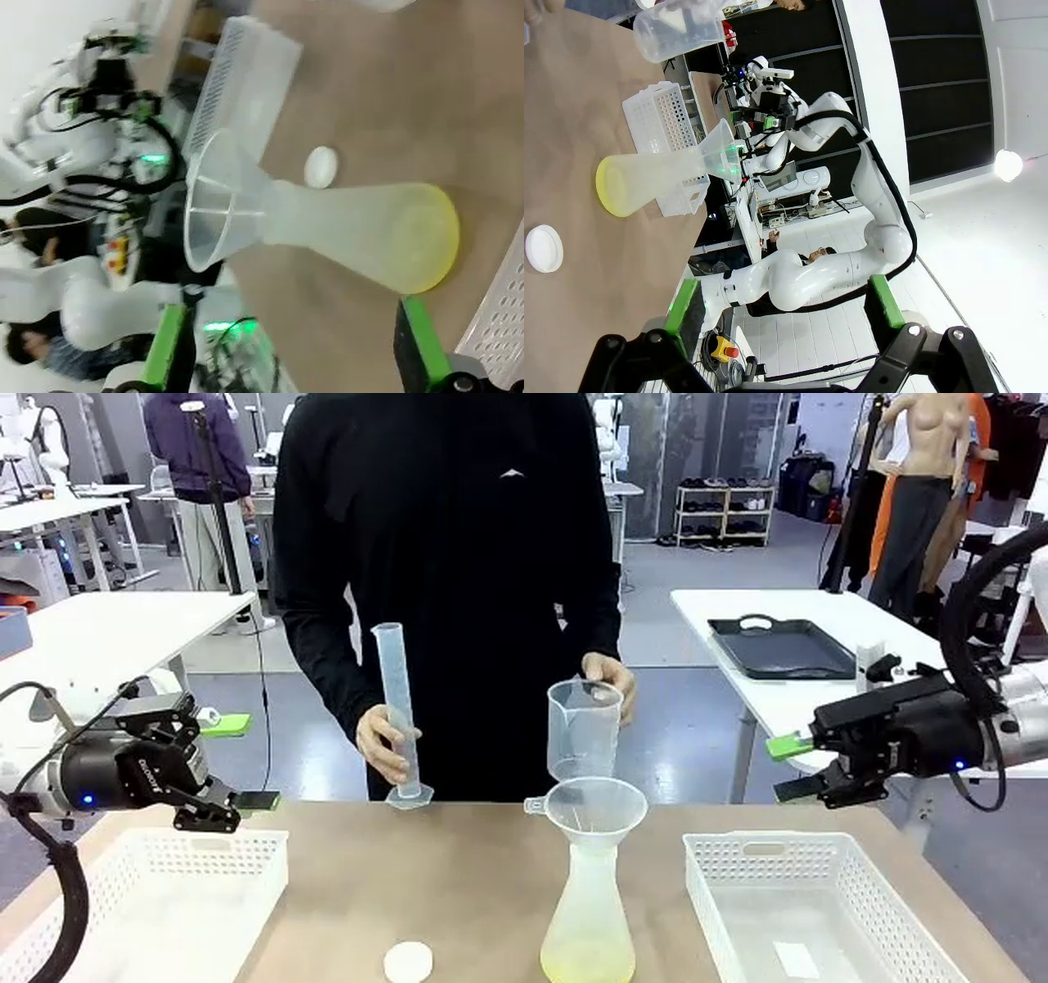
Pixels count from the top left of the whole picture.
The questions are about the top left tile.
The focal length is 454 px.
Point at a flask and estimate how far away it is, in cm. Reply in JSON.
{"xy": [337, 229], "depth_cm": 33.2}
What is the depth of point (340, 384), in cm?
47.6
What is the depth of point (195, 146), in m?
0.905
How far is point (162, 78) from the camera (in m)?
1.713
